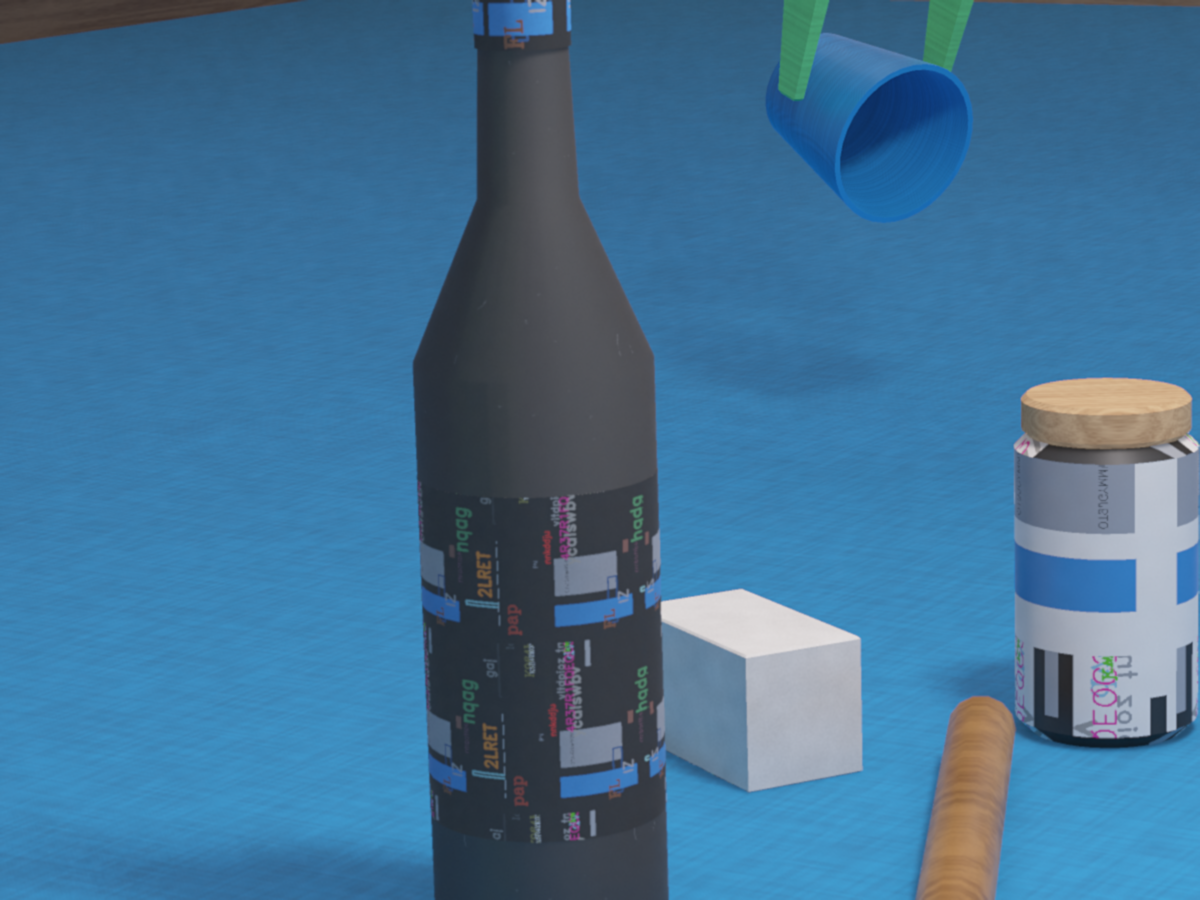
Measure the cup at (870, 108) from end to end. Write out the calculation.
True size: about 9.9 cm
Endpoints: (816, 51), (946, 188)
Size in pixels = sqrt((946 - 816)^2 + (188 - 51)^2) = 189 px
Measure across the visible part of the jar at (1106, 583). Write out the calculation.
True size: about 13.9 cm
Endpoints: (1106, 378), (1106, 747)
Size in pixels = 747 - 378 = 369 px
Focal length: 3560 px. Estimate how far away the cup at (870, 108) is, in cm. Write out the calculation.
Distance = focal length * true size / size in pixels = 3560 * 9.9 / 189 = 186.5 cm
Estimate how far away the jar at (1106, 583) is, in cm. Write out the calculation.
Distance = focal length * true size / size in pixels = 3560 * 13.9 / 369 = 134.1 cm
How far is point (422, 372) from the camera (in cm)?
110.1
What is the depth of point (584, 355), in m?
1.086
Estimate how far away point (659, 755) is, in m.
1.132
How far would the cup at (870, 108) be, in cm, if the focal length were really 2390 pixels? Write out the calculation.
Distance = focal length * true size / size in pixels = 2390 * 9.9 / 189 = 125.2 cm
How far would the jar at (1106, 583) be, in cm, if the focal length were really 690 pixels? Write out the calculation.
Distance = focal length * true size / size in pixels = 690 * 13.9 / 369 = 26.0 cm
